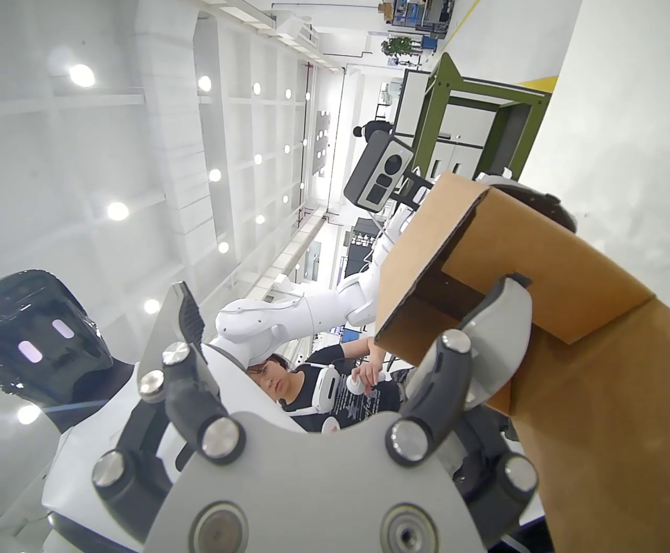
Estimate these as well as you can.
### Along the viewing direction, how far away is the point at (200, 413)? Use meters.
~0.064 m

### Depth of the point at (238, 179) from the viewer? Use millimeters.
~4948 mm

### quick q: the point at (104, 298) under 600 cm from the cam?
yes

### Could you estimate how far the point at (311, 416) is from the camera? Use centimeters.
~83.1 cm

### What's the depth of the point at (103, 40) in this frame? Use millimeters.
~2967 mm

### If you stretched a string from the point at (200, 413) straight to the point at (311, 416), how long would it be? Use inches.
~35.9 in

